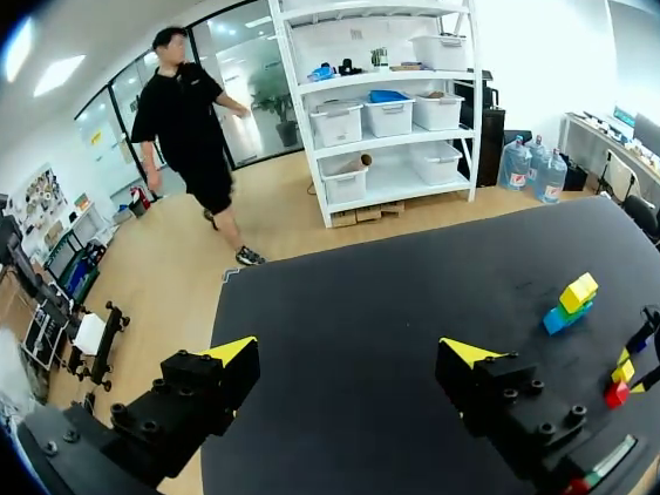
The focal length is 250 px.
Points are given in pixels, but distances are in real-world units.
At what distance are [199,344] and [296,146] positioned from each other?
8.498 feet

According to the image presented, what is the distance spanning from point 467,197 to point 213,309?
6.492ft

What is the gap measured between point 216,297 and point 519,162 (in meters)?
2.460

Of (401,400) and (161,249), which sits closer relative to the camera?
(401,400)

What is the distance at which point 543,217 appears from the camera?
418mm

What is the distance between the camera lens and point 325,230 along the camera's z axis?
174.7 cm

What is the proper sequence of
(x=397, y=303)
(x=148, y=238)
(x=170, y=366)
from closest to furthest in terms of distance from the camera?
(x=170, y=366) < (x=397, y=303) < (x=148, y=238)

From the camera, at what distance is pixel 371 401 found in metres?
0.260

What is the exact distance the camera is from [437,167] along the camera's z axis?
1.501 metres

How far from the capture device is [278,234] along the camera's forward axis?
1.831 m

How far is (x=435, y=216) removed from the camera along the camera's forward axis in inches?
63.34

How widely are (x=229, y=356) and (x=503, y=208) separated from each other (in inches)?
78.64

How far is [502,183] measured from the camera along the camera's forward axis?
1706 millimetres

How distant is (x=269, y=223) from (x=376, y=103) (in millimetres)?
1223

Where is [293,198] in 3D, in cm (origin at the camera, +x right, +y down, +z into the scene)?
(-32.6, -43.2, 215.8)

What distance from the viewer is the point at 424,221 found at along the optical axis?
1.597 meters

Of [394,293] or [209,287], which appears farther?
[209,287]

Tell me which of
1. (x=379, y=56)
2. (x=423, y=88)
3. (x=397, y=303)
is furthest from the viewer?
(x=423, y=88)

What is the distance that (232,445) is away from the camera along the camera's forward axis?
0.232 metres

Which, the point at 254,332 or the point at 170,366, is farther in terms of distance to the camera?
the point at 254,332

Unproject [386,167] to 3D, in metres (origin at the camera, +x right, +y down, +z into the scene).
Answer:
(0.451, -0.656, 1.901)

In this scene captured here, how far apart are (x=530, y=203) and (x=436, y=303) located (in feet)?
6.286

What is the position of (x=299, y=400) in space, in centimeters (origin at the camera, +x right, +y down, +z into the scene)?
(-4.3, 19.9, 27.7)
